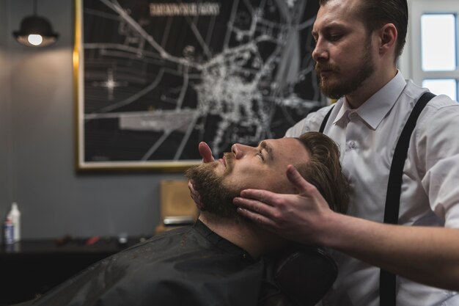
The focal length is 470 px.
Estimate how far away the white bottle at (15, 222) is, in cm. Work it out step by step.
Endpoints: (14, 202), (14, 242)
True size ≈ 28.5 cm
Apparent size = 242 − 202 = 40 px
Distance from the camera = focal length × true size / apparent size = 470 × 28.5 / 40 = 334.9 cm
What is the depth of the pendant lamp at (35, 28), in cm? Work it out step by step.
Endpoints: (12, 33), (58, 33)
True size ≈ 31.4 cm
Apparent size = 58 − 12 = 46 px
Distance from the camera = focal length × true size / apparent size = 470 × 31.4 / 46 = 320.8 cm
